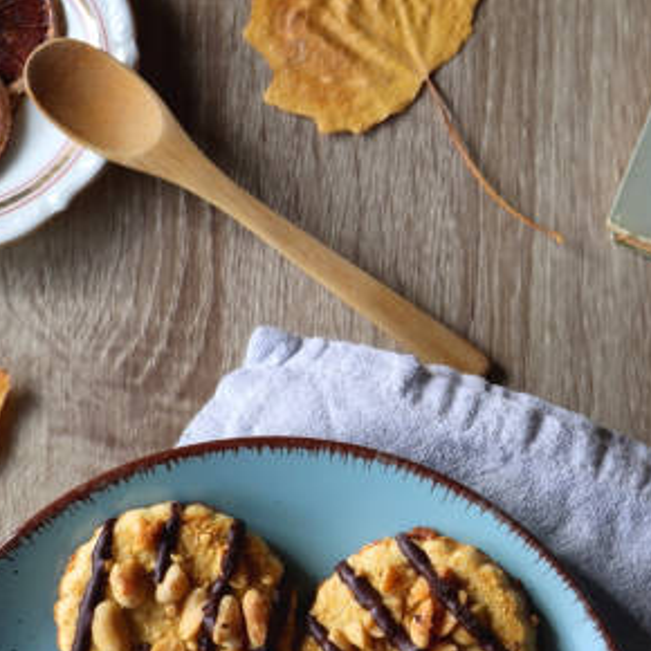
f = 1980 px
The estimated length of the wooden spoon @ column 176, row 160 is 20.9 cm.
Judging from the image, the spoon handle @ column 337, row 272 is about 13.7 cm long.
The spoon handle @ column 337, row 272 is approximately 1.3 cm in width.
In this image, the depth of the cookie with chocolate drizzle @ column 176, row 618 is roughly 69.8 cm.
